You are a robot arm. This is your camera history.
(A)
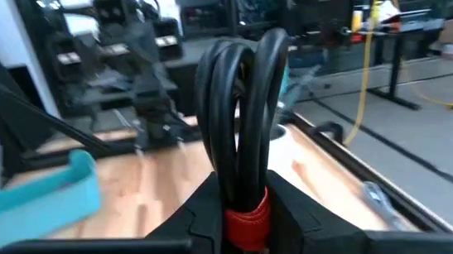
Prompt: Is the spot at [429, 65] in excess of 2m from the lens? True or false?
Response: True

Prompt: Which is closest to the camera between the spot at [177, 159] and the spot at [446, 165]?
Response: It's the spot at [177, 159].

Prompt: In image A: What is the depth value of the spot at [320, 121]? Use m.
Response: It's 2.73m away.

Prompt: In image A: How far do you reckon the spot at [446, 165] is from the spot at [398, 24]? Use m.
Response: About 1.33m.

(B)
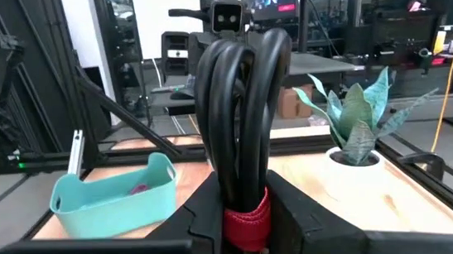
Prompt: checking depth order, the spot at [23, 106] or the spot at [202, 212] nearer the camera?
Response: I'd say the spot at [202, 212].

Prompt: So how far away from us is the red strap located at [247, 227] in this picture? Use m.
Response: Looks like 0.08m.

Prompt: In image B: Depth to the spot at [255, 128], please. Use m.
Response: Its depth is about 0.08m.

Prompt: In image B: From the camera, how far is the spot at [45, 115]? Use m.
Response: Depth: 2.45m.

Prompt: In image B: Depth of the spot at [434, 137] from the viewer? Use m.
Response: Looks like 2.66m.

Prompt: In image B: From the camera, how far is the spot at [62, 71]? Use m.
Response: Close to 0.59m.

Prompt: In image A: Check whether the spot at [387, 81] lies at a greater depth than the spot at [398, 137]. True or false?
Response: True

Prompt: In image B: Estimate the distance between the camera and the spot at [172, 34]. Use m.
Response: Roughly 0.38m.

